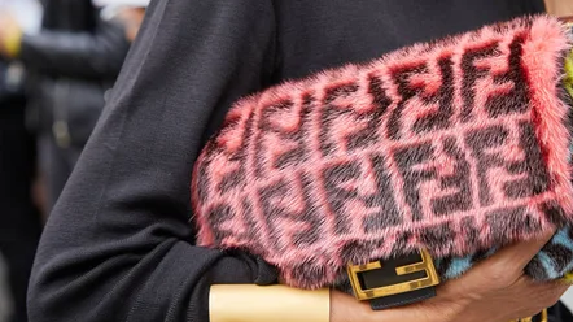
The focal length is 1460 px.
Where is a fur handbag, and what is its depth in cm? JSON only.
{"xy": [433, 168], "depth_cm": 94.2}
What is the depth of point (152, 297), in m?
0.991
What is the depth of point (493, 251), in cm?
95.7
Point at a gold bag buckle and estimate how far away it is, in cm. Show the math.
Position in the image: (399, 273)
Edge pixels: (351, 284), (437, 273)
Size in pixels = sqrt((437 - 351)^2 + (284 - 273)^2) = 87 px
True size: about 5.7 cm
Distance from the camera = focal length * true size / size in pixels = 1460 * 5.7 / 87 = 95.7 cm
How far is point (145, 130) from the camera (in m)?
1.009
